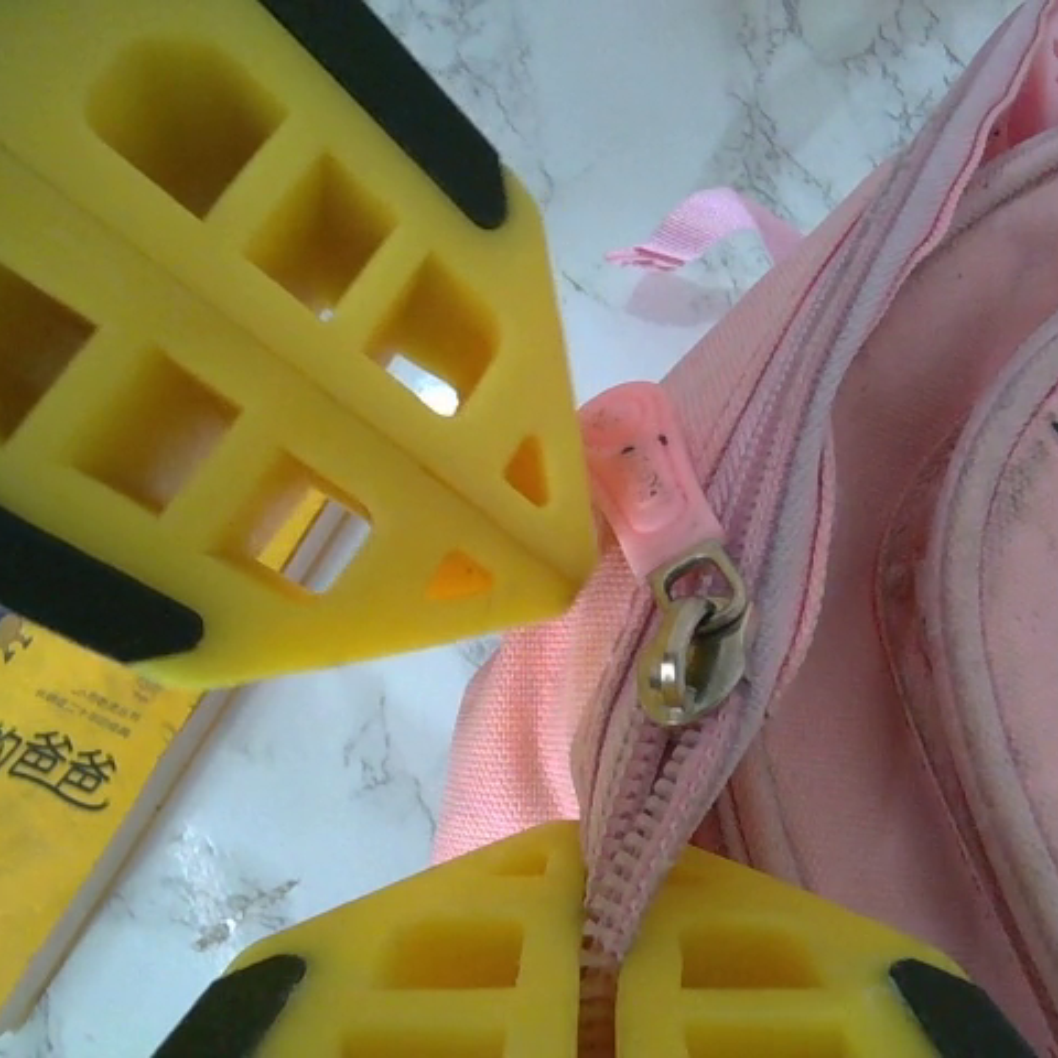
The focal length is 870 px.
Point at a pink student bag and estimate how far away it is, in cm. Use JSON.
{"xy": [986, 441], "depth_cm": 13.8}
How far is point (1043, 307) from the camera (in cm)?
14.9
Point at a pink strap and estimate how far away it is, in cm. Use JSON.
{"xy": [717, 225], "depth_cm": 28.3}
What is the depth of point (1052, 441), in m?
0.14
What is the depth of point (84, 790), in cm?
25.3
